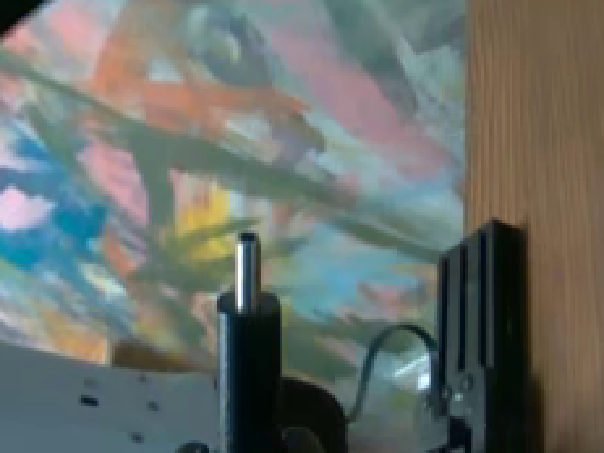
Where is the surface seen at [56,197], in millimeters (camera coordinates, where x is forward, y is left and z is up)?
(1255, 372, 44)

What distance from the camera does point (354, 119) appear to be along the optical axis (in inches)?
40.32

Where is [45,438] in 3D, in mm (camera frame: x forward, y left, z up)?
(359, 110, -91)

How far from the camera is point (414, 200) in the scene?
1.128m

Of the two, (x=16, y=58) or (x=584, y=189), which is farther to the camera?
(x=16, y=58)

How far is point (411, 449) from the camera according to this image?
20.02 inches

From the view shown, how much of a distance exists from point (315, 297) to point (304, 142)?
0.360 metres

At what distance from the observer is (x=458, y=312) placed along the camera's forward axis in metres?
0.548

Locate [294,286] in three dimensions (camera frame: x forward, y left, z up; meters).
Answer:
(1.343, 0.015, -0.093)

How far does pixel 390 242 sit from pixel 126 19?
489 mm

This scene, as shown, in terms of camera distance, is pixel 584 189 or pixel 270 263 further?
pixel 270 263

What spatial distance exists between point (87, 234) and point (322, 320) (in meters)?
0.405

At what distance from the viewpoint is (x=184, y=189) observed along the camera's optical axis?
3.900ft

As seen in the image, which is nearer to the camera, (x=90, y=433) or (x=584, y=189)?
(x=90, y=433)

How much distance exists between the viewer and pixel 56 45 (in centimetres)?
99.5

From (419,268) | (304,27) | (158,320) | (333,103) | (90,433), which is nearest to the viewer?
(90,433)

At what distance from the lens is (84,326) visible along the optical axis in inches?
61.70

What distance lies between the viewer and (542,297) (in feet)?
1.676

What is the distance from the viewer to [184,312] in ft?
4.820

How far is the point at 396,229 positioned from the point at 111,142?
0.406 metres

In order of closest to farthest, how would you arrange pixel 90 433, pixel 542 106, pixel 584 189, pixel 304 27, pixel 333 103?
pixel 90 433, pixel 584 189, pixel 542 106, pixel 304 27, pixel 333 103

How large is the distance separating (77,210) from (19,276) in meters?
0.271

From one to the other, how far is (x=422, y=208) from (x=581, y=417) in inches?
27.75
